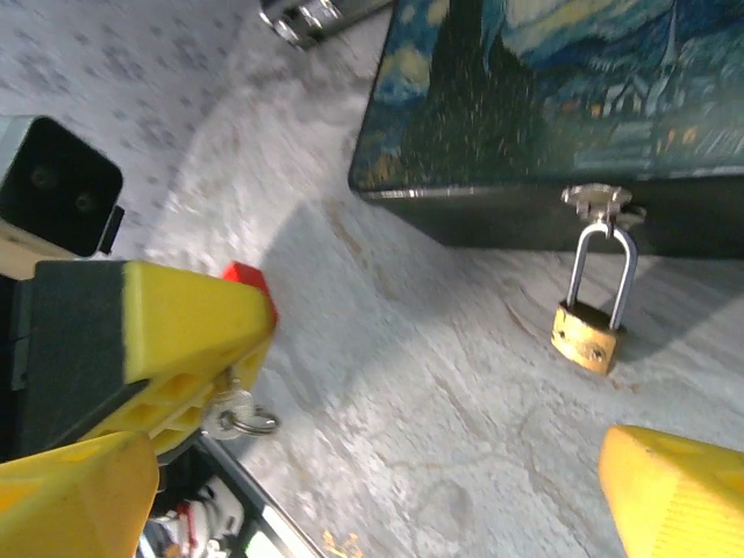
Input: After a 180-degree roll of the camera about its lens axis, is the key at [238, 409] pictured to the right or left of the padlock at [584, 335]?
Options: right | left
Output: right
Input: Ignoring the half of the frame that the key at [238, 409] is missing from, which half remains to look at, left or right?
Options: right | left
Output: left
